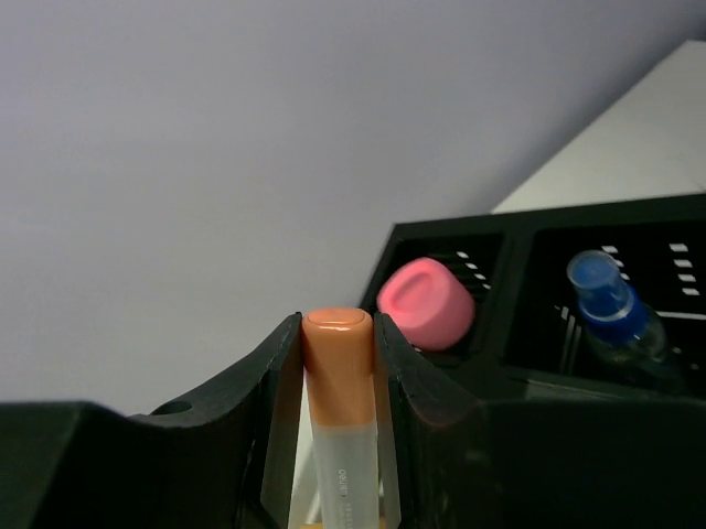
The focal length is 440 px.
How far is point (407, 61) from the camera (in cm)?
34.9
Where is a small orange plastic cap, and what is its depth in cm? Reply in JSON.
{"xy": [337, 333], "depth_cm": 13.4}
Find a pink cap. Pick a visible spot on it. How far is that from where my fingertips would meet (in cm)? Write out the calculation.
Where the fingertips would meet: at (339, 324), depth: about 14.9 cm
Pink cap: at (425, 300), depth: about 21.2 cm
Forward = object depth - fingertip depth = 21.2 - 14.9 = 6.3 cm
Right of the fingertips: about 3.9 cm
Down from the fingertips: about -0.3 cm
Total distance = sqrt(forward^2 + right^2 + down^2) = sqrt(6.3^2 + 3.9^2 + (-0.3)^2) = 7.4 cm
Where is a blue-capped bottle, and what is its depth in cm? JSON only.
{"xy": [626, 335], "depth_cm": 17.5}
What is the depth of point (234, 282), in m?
0.404
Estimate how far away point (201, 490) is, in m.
0.055
